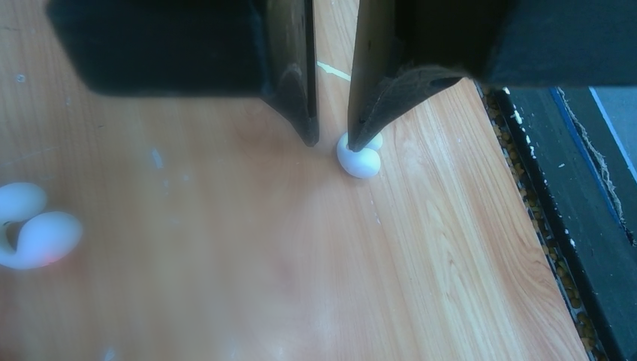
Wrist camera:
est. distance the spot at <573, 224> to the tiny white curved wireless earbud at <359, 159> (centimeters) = 18.4
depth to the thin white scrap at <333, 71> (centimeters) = 18.1
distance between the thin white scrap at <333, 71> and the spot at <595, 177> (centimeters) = 23.3
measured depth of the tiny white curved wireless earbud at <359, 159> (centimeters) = 15.9
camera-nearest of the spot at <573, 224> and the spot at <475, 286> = spot at <475, 286>
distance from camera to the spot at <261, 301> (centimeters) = 12.9
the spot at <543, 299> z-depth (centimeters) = 19.5
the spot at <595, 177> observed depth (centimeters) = 25.6
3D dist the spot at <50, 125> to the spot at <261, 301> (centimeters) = 10.2
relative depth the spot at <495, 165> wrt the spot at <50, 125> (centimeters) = 9.7
